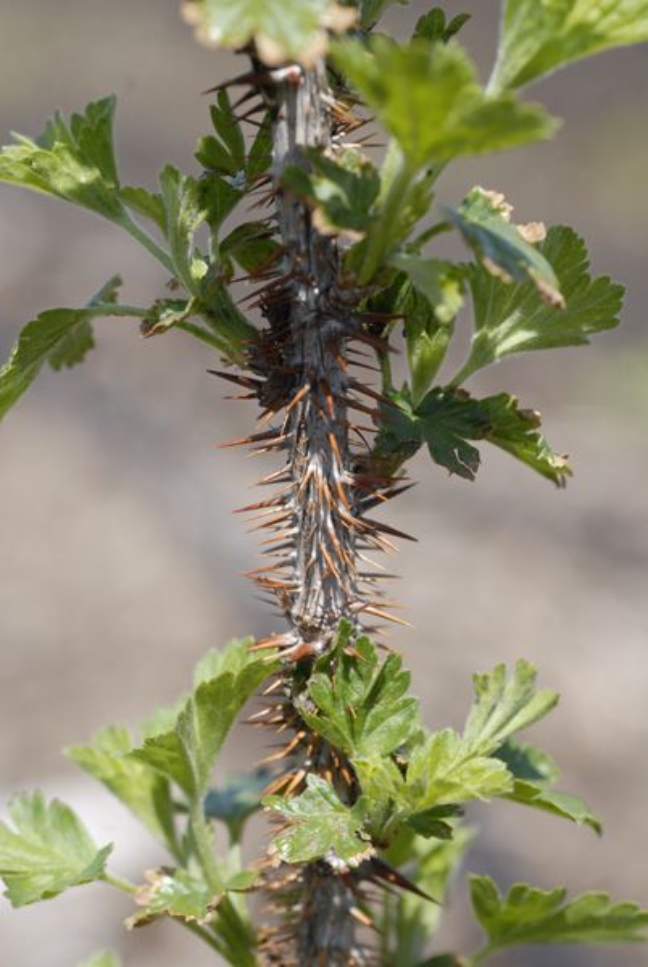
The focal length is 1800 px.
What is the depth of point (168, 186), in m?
0.25
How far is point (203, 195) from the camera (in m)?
0.25
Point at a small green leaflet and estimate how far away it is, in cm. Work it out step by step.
Position in the image: (436, 102)
Opposite edges: (334, 55), (545, 137)
Span in the image = sqrt((545 - 334)**2 + (137 - 55)**2) = 226 px
Physical span ~ 2.5 cm
Depth = focal length * physical span / span in the image = 1800 * 2.5 / 226 = 19.9 cm
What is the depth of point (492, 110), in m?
0.20
